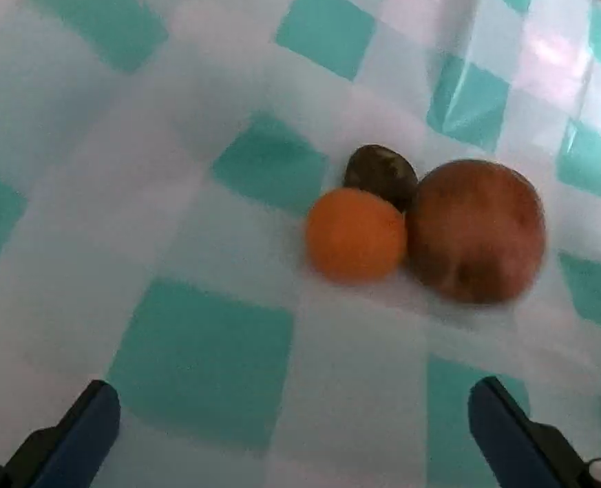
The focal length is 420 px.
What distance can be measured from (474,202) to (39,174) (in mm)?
164

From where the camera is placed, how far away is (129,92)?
142mm

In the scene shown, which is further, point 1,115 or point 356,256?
point 356,256

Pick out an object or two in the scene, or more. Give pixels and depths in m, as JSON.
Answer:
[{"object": "small dark fruit", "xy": [379, 174], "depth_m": 0.208}, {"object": "red-brown round fruit", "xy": [478, 231], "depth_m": 0.158}]

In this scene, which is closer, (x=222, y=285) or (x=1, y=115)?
(x=1, y=115)

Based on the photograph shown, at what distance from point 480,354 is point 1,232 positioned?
19.9 cm

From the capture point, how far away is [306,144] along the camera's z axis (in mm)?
229

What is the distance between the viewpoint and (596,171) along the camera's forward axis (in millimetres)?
274

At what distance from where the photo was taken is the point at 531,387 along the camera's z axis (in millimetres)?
167

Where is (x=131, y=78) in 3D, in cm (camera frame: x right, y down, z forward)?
(-6.3, -6.3, 14.2)

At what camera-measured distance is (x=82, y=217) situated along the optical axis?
0.472ft

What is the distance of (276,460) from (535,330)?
0.153 metres

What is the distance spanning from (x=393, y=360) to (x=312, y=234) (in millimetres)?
58

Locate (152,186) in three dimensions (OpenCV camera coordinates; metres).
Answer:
(-0.060, -0.024, 0.163)

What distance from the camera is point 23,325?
0.388 ft

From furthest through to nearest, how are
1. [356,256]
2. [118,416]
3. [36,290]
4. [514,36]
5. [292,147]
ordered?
[514,36] > [292,147] > [356,256] > [36,290] > [118,416]

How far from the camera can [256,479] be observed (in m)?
0.112

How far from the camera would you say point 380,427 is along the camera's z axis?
136mm
